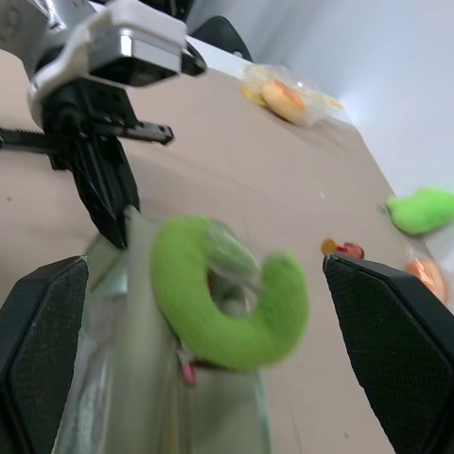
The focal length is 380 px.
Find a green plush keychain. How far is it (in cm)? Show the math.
Position in the image: (433, 207)
Edge pixels: (418, 190), (431, 230)
Apparent size = √((431 - 418)² + (230 - 190)²) = 42 px
Real size ≈ 7.3 cm
Distance = focal length × real size / apparent size = 380 × 7.3 / 42 = 66.0 cm
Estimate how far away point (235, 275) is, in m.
0.145
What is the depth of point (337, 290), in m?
0.099
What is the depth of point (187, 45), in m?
0.212
